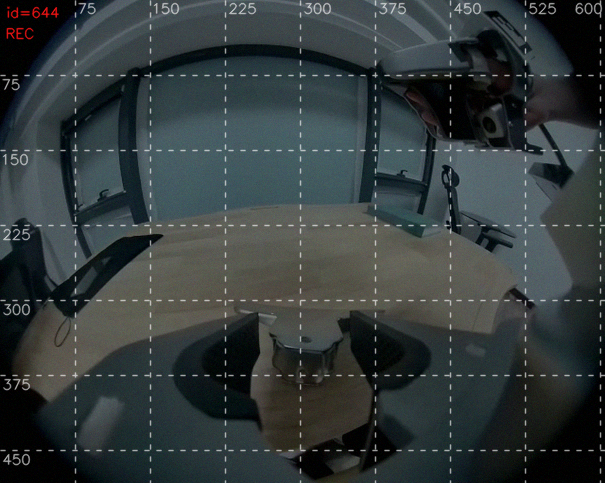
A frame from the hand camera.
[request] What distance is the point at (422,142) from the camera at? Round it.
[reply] 103 centimeters.
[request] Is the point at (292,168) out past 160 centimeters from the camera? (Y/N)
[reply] N.
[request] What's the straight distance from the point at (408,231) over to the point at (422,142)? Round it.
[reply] 148 centimeters.
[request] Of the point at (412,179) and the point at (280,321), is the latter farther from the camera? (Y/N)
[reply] N.
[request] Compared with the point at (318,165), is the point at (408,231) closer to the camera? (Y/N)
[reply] Y.
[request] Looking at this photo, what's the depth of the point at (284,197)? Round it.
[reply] 96 centimeters.
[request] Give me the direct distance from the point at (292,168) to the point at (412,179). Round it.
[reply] 114 centimeters.
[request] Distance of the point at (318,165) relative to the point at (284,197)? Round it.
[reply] 33 centimeters.
